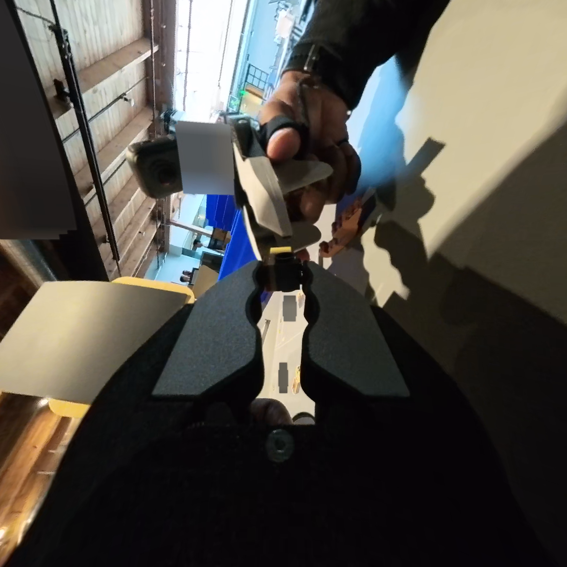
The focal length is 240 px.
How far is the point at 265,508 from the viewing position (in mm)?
41

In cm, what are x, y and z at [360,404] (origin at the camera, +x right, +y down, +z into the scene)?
(2.0, 3.1, 6.2)

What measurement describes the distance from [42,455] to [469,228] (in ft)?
25.087

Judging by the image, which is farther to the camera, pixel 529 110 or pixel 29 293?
pixel 29 293

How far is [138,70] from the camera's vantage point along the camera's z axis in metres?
4.508

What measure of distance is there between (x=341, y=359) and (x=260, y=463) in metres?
0.036

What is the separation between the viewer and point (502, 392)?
0.300 ft

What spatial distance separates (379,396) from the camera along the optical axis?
6.2 cm

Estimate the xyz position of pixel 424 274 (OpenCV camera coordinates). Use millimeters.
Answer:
(83, -5, 140)

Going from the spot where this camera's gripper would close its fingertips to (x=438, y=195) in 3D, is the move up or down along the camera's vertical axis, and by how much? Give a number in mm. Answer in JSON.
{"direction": "up", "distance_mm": 44}

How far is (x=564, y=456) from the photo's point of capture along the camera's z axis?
0.240 ft

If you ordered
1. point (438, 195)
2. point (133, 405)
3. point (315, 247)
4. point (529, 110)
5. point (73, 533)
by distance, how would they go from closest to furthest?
point (73, 533) < point (133, 405) < point (529, 110) < point (438, 195) < point (315, 247)

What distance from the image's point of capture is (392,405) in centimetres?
6.0

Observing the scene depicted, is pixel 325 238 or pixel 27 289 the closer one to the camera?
pixel 325 238

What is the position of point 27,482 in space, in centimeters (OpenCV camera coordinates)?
(-487.9, 379.1, 454.1)

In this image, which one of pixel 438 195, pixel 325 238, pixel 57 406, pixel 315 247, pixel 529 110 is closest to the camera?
pixel 529 110

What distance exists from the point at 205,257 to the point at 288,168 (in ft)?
10.572

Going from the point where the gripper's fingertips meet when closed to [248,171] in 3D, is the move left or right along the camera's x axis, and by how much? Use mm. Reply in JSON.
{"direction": "left", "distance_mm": 21}

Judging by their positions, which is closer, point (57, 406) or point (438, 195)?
point (438, 195)

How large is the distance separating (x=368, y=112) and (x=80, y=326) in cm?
75.3

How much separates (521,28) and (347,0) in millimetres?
144

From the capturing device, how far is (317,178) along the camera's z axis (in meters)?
0.155

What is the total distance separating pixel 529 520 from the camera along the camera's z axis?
0.249 ft

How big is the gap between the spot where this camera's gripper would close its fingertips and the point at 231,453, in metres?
0.106

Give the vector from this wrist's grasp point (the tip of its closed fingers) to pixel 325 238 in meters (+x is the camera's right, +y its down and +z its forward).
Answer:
(0.052, -0.044, 0.149)

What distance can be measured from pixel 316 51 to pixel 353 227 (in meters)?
0.154

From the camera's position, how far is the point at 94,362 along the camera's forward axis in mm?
553
